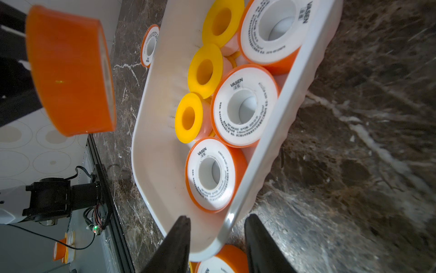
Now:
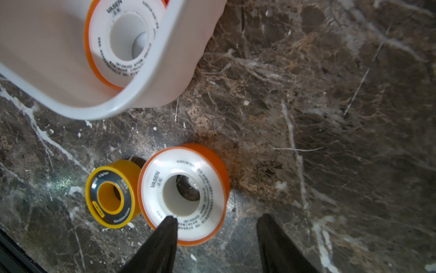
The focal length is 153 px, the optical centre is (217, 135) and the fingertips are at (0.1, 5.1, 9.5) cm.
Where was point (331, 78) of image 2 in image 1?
[384, 243]
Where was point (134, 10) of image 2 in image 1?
[213, 155]
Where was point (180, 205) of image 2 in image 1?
out of view
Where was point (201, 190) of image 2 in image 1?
out of view
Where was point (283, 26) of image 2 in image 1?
[321, 173]
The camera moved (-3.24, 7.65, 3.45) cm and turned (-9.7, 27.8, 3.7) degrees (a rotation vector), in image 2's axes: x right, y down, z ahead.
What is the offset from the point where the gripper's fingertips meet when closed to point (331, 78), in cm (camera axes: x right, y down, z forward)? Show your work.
Match in image 1: (384, 243)
Lens distortion: small, but non-square pixels can throw off triangulation
Estimated depth ≈ 11.0 cm
Right of the camera ≈ 8.2 cm
Down from the camera ≈ -3.8 cm
From the fingertips = (right, down, depth) − fingertips = (8.2, -3.8, 11.0) − (0.1, 5.1, 9.5) = (8.1, -8.9, 1.5) cm
Between the fingers? no
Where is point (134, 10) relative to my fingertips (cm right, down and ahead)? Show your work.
Match in image 1: (213, 155)
Lens distortion: small, but non-square pixels can throw off triangulation
Estimated depth ≈ 10.8 cm
Right of the camera ≈ -5.9 cm
Down from the camera ≈ -8.3 cm
From the fingertips = (right, down, depth) − fingertips = (-5.9, -8.3, 10.8) − (0.1, 5.1, 9.5) = (-6.0, -13.4, 1.3) cm
Between the fingers? no
